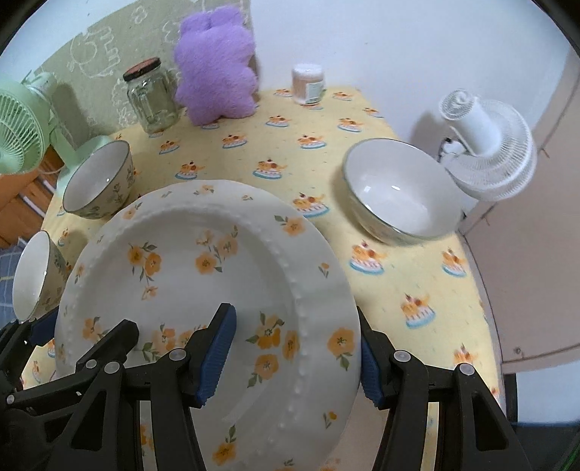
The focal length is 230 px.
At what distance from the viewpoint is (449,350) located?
0.588 feet

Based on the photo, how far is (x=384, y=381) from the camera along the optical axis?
0.210 ft

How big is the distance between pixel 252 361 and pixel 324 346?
1.83 inches

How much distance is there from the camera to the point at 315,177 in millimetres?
287

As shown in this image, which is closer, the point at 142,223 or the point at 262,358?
the point at 262,358

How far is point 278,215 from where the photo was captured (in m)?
0.124

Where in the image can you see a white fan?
(487, 154)

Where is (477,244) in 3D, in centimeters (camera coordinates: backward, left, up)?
(-96.2, -101.5, -2.6)

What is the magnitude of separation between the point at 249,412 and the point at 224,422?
18mm

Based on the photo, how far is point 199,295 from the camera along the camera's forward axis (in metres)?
0.135

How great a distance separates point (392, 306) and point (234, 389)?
169mm

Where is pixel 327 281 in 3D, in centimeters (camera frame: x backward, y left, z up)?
(-10.2, -1.7, -2.1)

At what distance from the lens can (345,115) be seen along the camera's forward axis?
363 mm

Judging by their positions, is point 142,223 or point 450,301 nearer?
point 142,223

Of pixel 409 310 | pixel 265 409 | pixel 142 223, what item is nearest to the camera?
pixel 265 409

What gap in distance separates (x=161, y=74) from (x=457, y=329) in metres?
0.562

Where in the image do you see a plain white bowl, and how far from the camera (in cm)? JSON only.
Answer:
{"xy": [400, 191], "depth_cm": 24.2}

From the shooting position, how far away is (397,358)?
7.0cm

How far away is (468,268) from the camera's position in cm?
22.5
